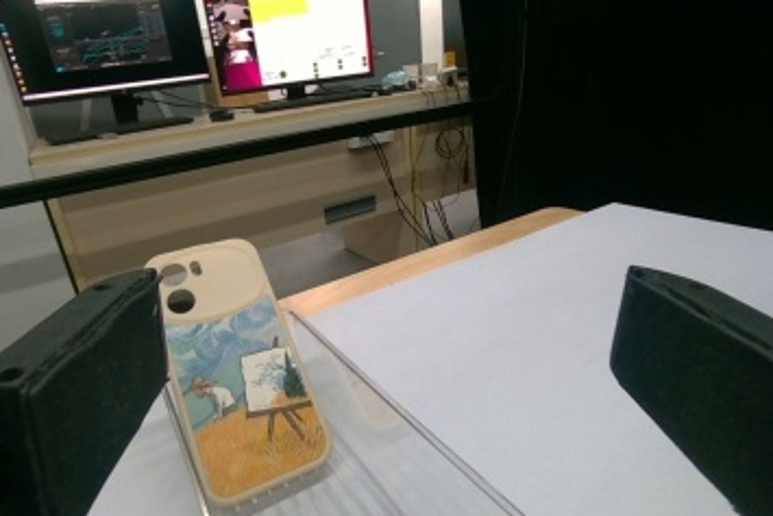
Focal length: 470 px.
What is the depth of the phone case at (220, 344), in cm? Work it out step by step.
Actual span ≈ 16.2 cm
Endpoints: (185, 252), (274, 483)
Apparent span = √((274 − 185)² + (483 − 252)²) = 248 px
Depth = focal length × actual span / apparent span = 470 × 16.2 / 248 = 30.7 cm
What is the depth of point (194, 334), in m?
0.30
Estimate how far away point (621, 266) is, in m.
0.49
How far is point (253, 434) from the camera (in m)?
0.28
